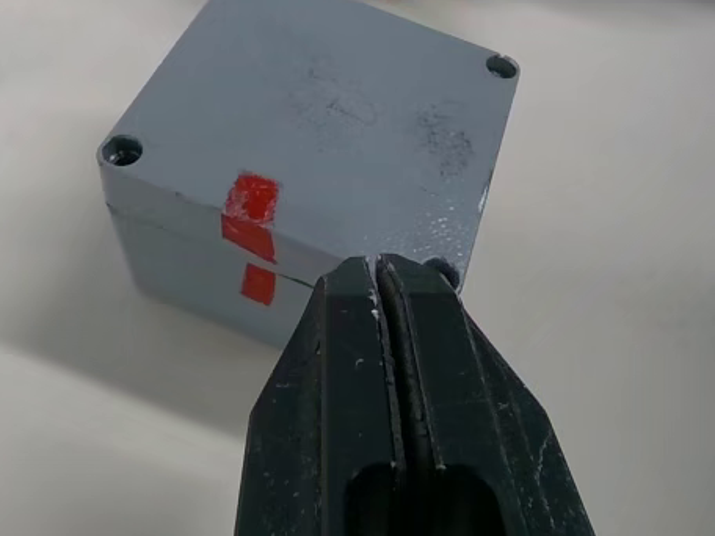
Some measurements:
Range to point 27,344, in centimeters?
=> about 14.6 centimeters
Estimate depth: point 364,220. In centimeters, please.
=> about 12.0 centimeters
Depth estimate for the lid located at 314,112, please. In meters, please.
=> about 0.130 meters
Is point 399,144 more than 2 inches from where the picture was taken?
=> yes
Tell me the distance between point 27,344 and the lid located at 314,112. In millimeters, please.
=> about 90 millimeters
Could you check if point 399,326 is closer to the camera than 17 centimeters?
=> yes
